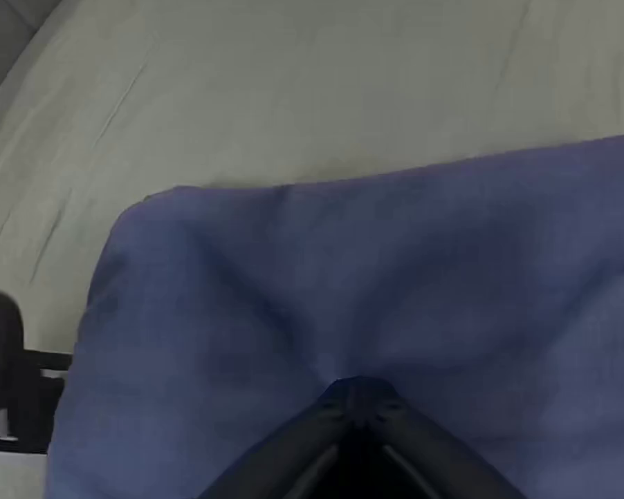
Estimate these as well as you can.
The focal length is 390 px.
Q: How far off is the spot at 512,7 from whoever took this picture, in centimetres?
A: It's 16.5 centimetres away.
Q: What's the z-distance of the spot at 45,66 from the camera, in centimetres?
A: I'd say 42.5 centimetres.
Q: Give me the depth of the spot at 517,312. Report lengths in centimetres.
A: Roughly 10.9 centimetres from the viewpoint.
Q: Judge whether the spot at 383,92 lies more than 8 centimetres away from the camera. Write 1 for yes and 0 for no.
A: 1
